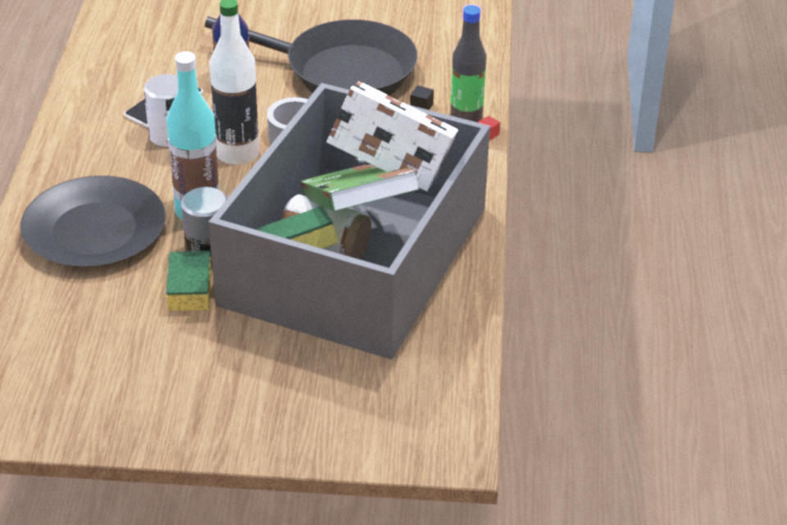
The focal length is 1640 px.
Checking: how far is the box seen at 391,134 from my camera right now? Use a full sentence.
From the viewpoint of this photo, the box seen at 391,134 is 2.54 meters away.
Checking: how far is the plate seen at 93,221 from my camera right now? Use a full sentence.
From the viewpoint of this photo, the plate seen at 93,221 is 2.70 meters away.
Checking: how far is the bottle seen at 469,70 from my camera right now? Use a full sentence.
From the viewpoint of this photo, the bottle seen at 469,70 is 2.83 meters away.
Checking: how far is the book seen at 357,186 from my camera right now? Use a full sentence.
From the viewpoint of this photo, the book seen at 357,186 is 2.48 meters away.
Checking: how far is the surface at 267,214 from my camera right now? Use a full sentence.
From the viewpoint of this photo, the surface at 267,214 is 2.63 meters away.
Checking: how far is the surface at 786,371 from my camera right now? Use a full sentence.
From the viewpoint of this photo, the surface at 786,371 is 3.58 meters away.
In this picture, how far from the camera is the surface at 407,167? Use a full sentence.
Measured from the camera, the surface at 407,167 is 2.55 meters away.
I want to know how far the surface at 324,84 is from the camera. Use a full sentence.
From where the picture was taken, the surface at 324,84 is about 2.72 meters away.
